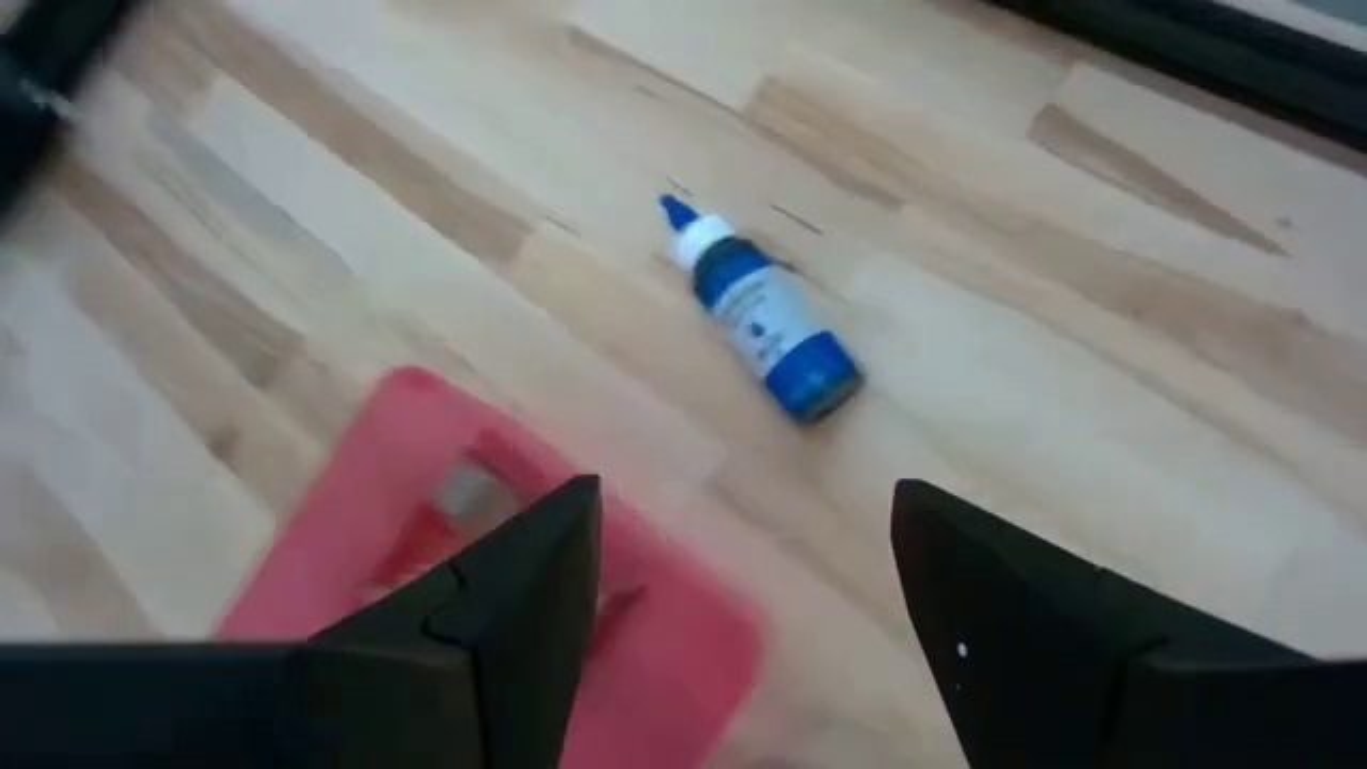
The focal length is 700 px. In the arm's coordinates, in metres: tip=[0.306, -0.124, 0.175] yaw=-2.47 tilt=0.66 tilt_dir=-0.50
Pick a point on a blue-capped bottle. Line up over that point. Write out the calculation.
Blue-capped bottle: at (791, 349)
Where the gripper would land: (845, 539)
Error right in the image ≈ -0.015 m
Error up in the image ≈ 0.072 m
Image right, in the arm's axes = (cos(yaw), sin(yaw)) = (cos(-2.47), sin(-2.47)) = (-0.783, -0.622)
Image up, in the arm's axes = (-sin(yaw), cos(yaw)) = (0.622, -0.783)
Move = error right * image right + error up * image up = -0.015 * (-0.783, -0.622) + 0.072 * (0.622, -0.783) = (0.057, -0.047) m
Goal = tip + move = (0.306, -0.124) + (0.057, -0.047) = (0.363, -0.171) m
Distance to move = sqrt(0.057^2 + (-0.047)^2) = 0.074 m
Lined up before moving (within 0.02 m)? 0.074 >= 0.02, so no
